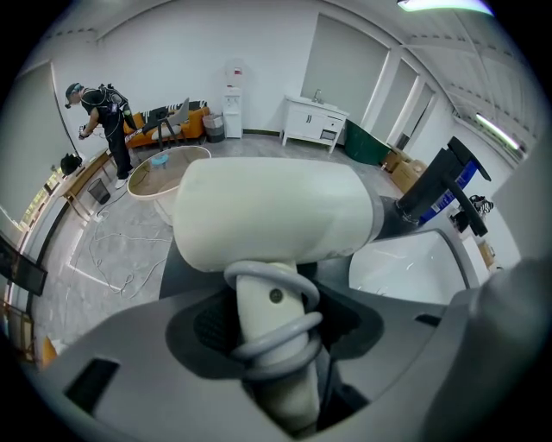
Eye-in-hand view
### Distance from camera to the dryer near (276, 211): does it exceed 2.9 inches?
no

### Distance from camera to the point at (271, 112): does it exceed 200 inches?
no

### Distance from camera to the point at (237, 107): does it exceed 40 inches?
yes

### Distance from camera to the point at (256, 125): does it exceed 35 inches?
yes

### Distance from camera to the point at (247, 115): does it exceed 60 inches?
yes

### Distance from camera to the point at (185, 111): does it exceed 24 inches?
yes

